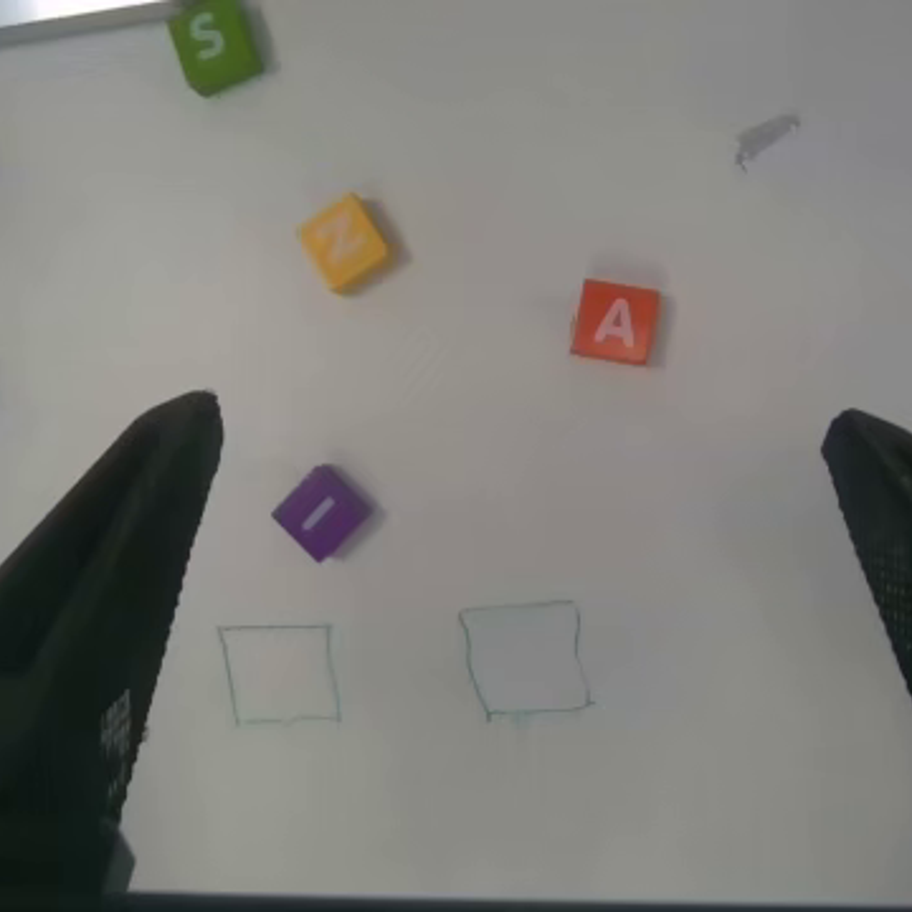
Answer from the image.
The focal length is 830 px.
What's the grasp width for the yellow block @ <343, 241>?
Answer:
1.1 inches
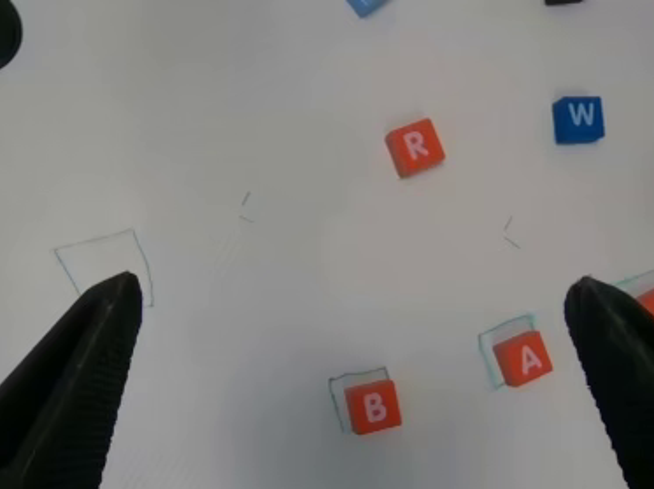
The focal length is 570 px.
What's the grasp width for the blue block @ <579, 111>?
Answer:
1.3 inches
